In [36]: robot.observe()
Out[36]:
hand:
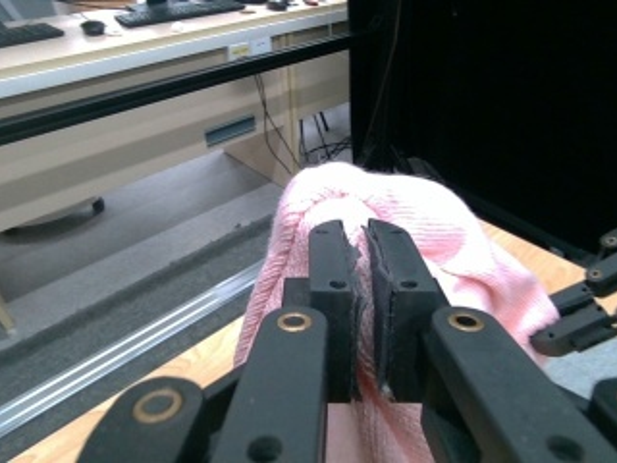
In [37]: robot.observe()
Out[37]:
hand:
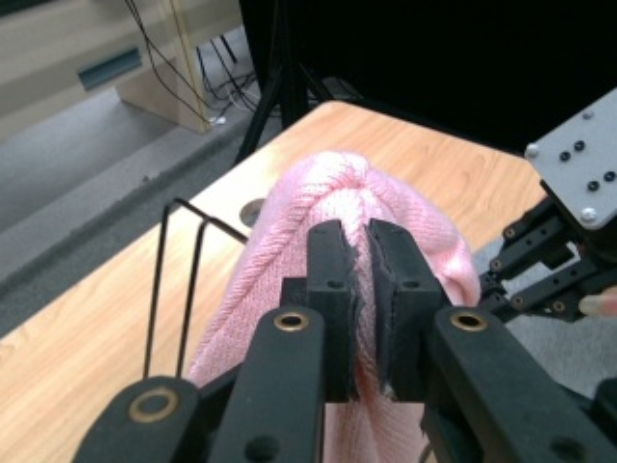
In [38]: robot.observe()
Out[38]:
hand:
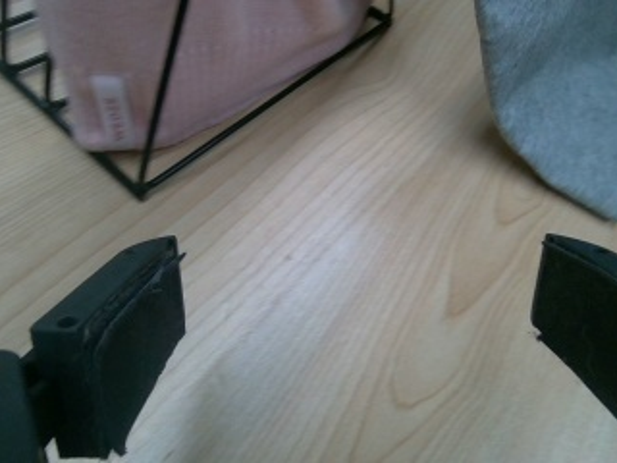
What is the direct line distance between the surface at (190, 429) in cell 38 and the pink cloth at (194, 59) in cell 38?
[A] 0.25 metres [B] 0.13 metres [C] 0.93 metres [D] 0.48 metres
B
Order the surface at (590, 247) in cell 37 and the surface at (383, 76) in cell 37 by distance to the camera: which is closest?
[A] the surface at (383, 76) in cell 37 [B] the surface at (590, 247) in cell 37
B
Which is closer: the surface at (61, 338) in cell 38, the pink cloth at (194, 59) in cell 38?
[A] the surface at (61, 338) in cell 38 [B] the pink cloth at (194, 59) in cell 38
A
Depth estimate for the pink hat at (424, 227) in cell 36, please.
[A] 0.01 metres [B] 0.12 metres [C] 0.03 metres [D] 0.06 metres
B
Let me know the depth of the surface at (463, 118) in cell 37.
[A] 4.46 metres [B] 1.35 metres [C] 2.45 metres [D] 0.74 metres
B
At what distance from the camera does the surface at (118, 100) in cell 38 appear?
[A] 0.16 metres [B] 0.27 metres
A
